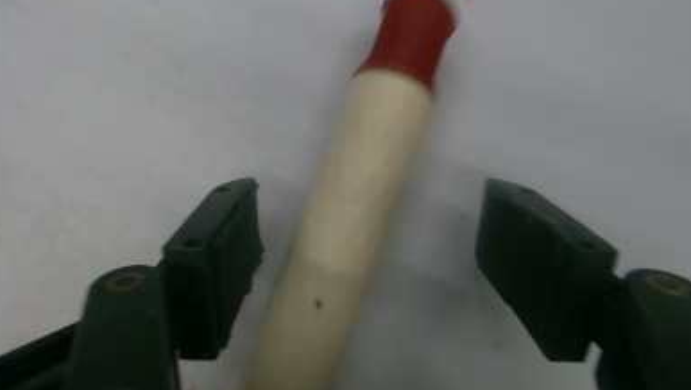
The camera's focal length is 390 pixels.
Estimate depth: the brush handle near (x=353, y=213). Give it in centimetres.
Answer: 9.8 cm
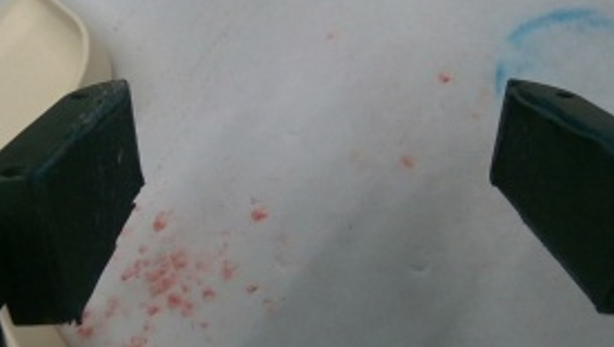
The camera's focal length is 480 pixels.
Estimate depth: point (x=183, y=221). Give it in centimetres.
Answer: 14.8 cm
